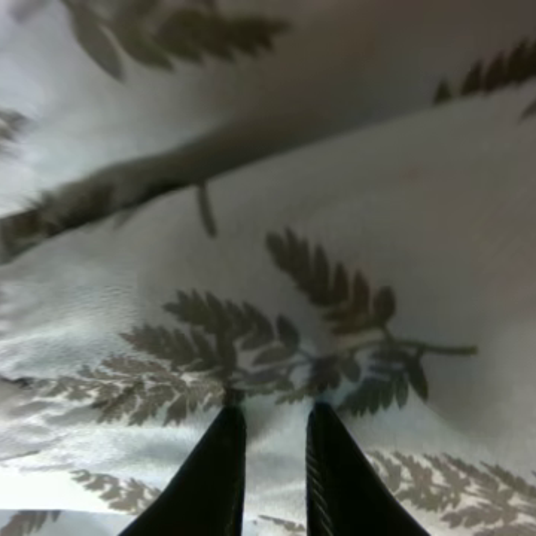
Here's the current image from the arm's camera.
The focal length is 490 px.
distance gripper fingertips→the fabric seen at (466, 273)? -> About 4.9 cm
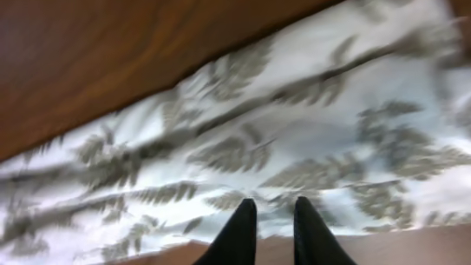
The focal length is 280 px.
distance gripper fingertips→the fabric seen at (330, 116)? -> About 17.2 cm
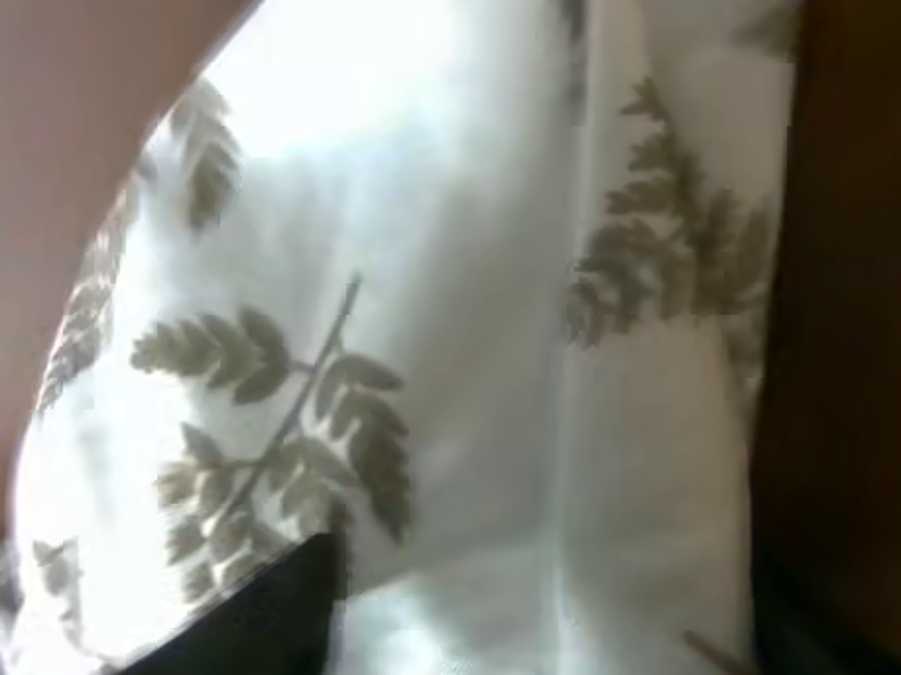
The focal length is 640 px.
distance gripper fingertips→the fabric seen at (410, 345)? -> About 4.0 cm
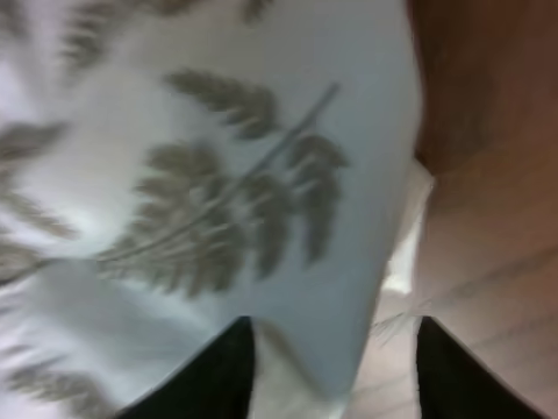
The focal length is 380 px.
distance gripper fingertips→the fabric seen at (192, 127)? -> About 8.5 cm
